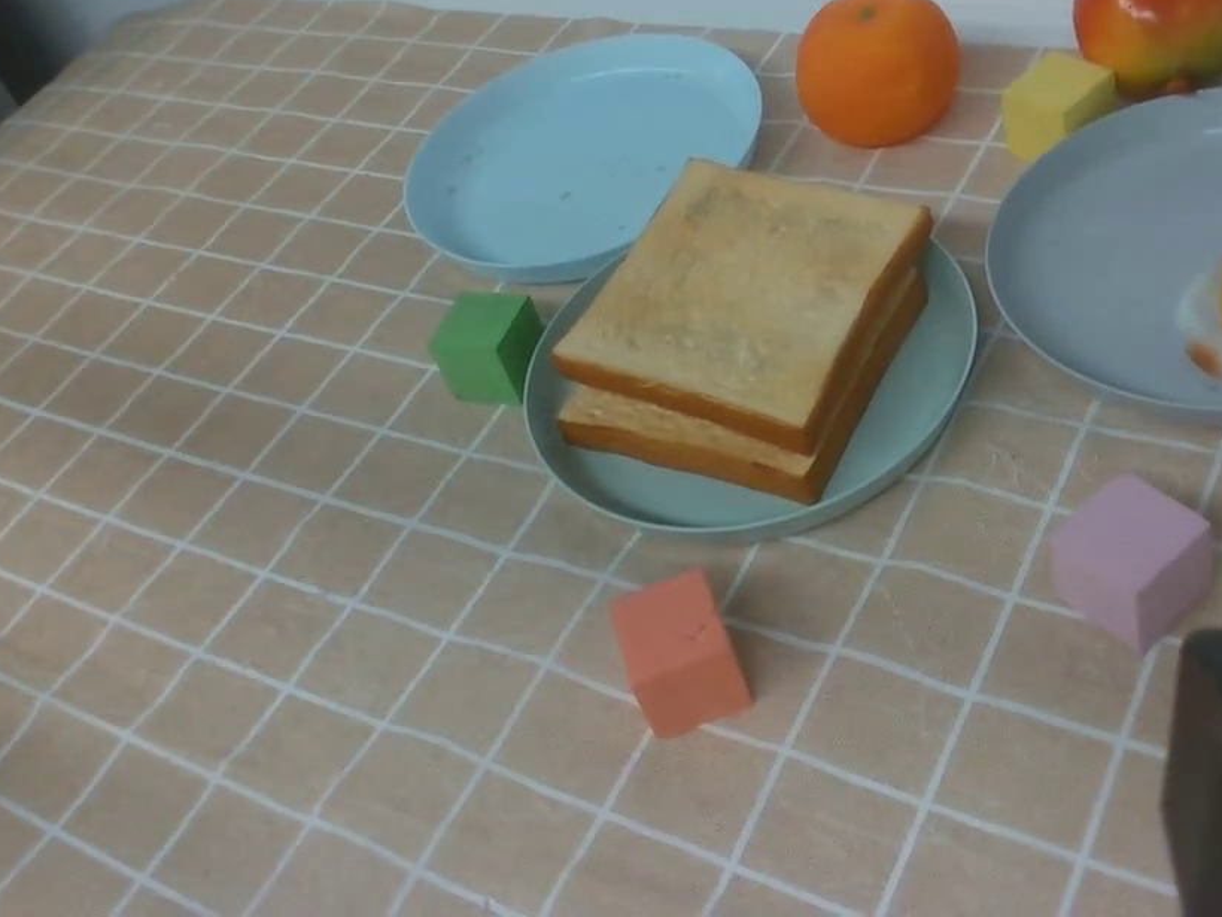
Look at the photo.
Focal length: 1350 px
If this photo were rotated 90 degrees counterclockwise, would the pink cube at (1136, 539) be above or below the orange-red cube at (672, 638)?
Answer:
above
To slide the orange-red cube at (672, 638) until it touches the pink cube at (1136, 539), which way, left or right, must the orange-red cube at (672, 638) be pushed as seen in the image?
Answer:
right
